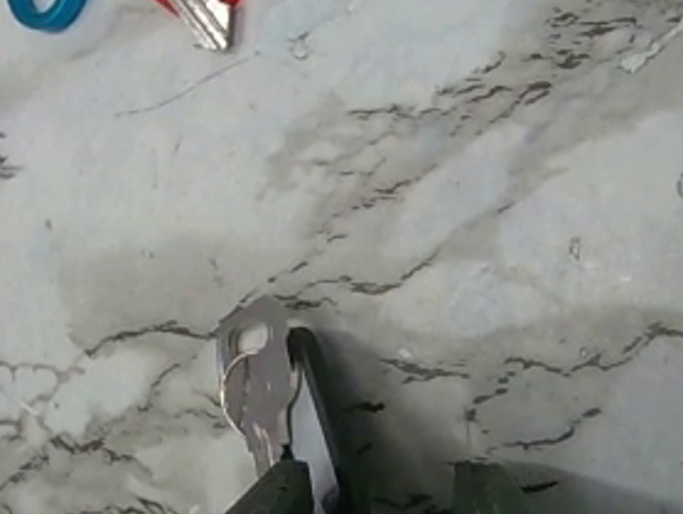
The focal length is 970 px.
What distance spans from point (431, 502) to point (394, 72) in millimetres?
71

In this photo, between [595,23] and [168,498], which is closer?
[595,23]

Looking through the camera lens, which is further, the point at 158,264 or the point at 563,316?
the point at 158,264

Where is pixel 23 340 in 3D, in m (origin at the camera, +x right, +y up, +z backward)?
(-0.069, -0.019, -0.217)

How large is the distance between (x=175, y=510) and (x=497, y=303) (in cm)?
8.0

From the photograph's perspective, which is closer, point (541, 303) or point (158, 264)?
point (541, 303)

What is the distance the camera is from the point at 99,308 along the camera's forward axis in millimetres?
203

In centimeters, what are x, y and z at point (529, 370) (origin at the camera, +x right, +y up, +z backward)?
(2.9, -1.7, -14.7)

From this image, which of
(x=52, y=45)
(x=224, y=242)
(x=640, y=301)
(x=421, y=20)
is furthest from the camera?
(x=52, y=45)

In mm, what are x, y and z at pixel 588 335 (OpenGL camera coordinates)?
(37, -12, -141)

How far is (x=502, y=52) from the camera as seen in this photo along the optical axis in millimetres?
154

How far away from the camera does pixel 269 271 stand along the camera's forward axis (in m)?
0.18

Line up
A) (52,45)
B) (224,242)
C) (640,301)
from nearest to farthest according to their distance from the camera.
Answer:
(640,301)
(224,242)
(52,45)

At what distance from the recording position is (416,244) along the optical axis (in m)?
0.16

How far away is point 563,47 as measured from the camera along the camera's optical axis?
0.484 feet

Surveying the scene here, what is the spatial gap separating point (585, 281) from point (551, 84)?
0.03m

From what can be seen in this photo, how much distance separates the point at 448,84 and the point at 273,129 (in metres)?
0.04

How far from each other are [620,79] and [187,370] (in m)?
0.10

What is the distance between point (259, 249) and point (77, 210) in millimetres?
50

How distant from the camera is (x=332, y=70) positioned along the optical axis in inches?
6.80

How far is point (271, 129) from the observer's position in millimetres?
180

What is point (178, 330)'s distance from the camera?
190 millimetres

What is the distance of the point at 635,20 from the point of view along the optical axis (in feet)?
0.46
